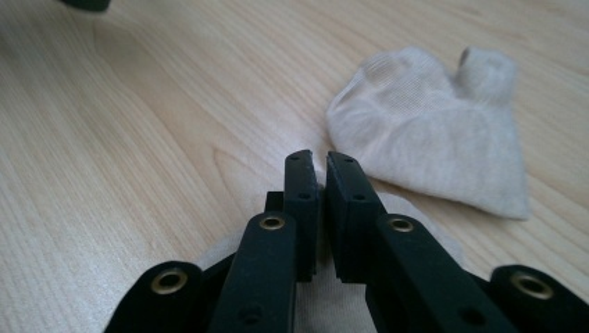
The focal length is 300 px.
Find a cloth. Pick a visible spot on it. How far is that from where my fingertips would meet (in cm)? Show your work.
Where the fingertips would meet: at (317, 183), depth ≈ 11.2 cm
Cloth: at (420, 121), depth ≈ 13.7 cm
Ahead = object depth - fingertip depth = 13.7 - 11.2 = 2.5 cm
Right of the fingertips ≈ 4.9 cm
Down from the fingertips ≈ -2.7 cm
Distance = √(ahead² + right² + down²) = √(2.5² + 4.9² + (-2.7)²) = 6.1 cm
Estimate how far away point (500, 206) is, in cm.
12.2
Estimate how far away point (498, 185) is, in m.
0.124
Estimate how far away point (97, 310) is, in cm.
10.5
